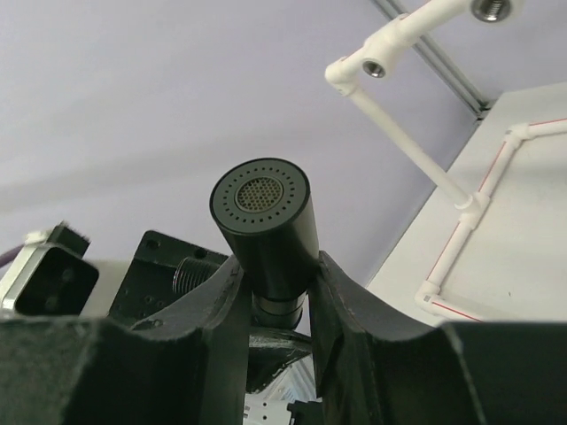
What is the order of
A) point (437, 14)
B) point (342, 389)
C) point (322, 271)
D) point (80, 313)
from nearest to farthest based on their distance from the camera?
point (342, 389)
point (322, 271)
point (80, 313)
point (437, 14)

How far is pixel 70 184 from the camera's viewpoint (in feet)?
2.12

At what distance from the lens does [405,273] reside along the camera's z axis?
0.71 meters

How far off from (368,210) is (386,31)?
0.50 metres

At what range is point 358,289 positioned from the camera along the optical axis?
0.321ft

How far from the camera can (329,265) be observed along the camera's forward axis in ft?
0.39

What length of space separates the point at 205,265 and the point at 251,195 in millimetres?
124

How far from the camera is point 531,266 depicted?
0.51 metres

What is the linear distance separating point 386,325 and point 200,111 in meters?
0.69

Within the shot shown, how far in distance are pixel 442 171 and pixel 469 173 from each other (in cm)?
18.8

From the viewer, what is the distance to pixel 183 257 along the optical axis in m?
0.22

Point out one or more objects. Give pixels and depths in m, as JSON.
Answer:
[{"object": "short black cylinder faucet", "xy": [267, 226], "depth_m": 0.092}]

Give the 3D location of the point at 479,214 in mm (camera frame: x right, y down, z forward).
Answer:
(358, -4, 630)

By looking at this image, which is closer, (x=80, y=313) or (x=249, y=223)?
(x=249, y=223)

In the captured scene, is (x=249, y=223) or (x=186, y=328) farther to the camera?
(x=249, y=223)

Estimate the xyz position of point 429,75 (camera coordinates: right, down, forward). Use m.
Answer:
(0.347, -0.338, 0.822)

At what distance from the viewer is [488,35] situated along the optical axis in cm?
68.5

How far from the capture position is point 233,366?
0.08 meters
